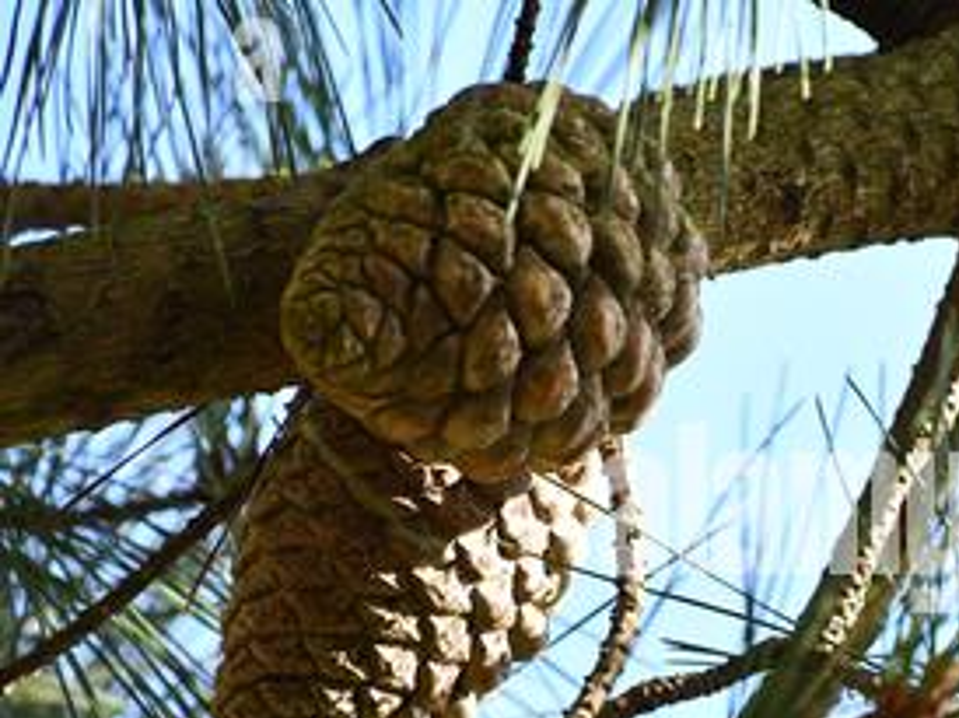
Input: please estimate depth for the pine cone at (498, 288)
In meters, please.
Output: 0.931m
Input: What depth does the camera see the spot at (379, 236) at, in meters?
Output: 0.924m
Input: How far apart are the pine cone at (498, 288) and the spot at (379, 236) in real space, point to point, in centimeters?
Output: 2.9cm
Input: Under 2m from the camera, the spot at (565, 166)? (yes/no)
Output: yes
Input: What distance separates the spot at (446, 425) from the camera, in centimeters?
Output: 93.8cm
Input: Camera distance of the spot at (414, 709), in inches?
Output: 40.2in
